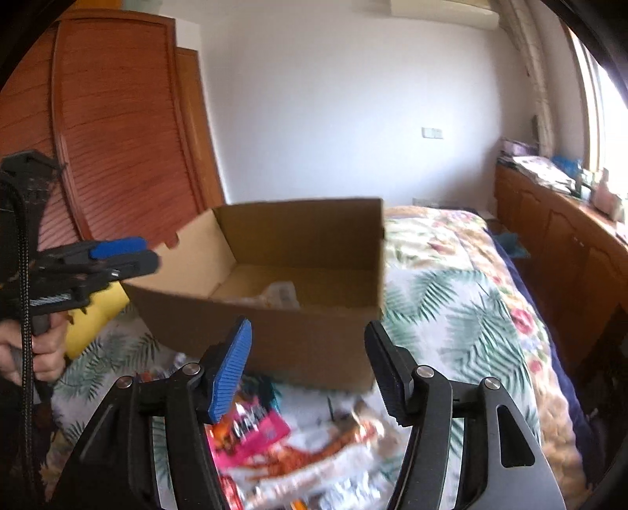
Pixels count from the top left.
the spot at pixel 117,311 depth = 55.7 cm
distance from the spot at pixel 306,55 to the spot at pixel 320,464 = 218.8 cm
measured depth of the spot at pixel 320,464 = 14.0 cm
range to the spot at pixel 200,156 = 185.1 cm
